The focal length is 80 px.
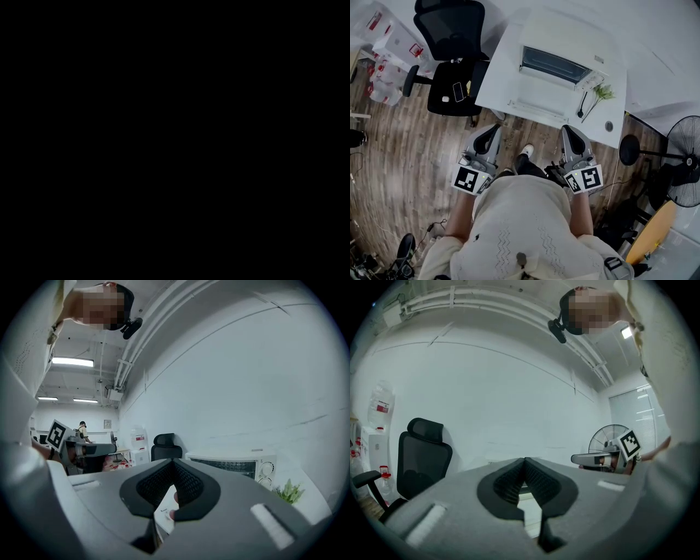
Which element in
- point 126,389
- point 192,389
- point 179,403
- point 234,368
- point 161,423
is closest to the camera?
point 234,368

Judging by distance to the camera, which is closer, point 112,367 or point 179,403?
point 179,403

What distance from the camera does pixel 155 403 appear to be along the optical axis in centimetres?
139.7

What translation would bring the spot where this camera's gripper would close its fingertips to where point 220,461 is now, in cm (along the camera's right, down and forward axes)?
(23.6, 16.6, 24.3)

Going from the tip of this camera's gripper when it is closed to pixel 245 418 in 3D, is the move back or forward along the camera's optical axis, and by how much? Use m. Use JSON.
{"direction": "forward", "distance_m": 0.382}

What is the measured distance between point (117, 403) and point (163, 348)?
4.471 meters

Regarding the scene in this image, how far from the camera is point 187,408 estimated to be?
891mm

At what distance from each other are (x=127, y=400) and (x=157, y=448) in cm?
265.9

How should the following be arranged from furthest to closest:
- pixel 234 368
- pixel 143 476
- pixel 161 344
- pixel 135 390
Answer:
pixel 135 390 → pixel 161 344 → pixel 234 368 → pixel 143 476

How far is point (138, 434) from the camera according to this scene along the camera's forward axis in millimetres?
1527

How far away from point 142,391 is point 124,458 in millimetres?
2847

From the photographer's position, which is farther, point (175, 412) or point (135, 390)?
point (135, 390)

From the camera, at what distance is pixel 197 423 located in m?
0.790

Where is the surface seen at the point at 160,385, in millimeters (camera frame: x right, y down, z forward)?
(-233, -543, 1301)

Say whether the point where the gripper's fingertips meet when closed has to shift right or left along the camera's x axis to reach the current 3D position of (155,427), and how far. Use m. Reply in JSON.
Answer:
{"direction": "left", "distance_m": 0.323}

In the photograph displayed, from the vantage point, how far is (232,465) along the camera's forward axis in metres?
0.304

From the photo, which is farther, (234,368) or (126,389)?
(126,389)

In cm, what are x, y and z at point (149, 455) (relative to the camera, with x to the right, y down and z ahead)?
(-49.4, 74.1, 151.0)

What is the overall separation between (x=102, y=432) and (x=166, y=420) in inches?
192.18

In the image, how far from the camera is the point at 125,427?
3037 millimetres

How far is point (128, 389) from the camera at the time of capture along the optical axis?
295.4 centimetres

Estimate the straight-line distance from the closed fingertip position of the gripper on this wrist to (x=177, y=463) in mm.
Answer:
19

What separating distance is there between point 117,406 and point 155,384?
176.19 inches

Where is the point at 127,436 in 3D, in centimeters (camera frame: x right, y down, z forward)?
(-175.8, 68.4, 280.9)

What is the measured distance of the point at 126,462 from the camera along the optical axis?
179.6 centimetres

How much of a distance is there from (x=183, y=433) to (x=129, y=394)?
8.881 feet

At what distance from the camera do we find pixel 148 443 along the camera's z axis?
61.62 inches
